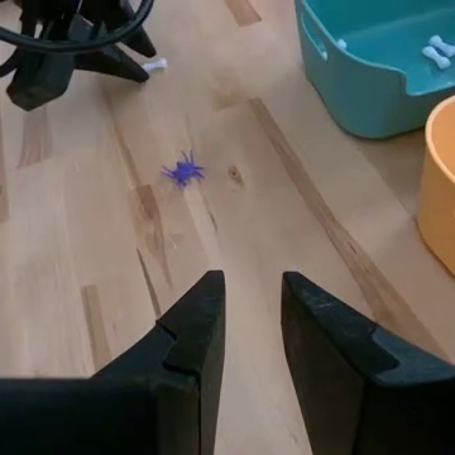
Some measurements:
Q1. Tapping the teal bin seen at (378, 81) on its right edge sends it which way, away from the centre or toward the centre of the image?
A1. toward the centre

Q2. To look directly at the teal bin seen at (378, 81), should a person sharing the camera's viewpoint turn right or left?
A2. right

